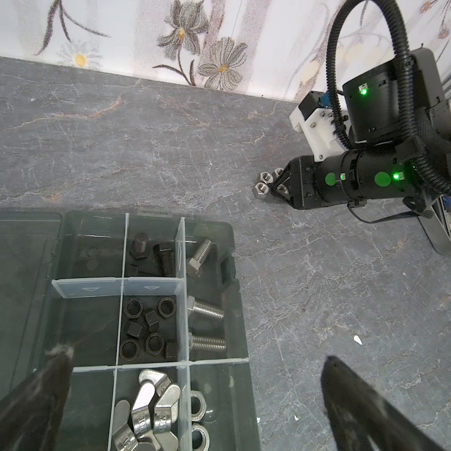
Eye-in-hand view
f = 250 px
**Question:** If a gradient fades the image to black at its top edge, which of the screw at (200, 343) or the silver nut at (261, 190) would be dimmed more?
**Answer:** the silver nut

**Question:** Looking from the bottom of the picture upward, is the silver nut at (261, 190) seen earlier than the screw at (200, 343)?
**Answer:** no

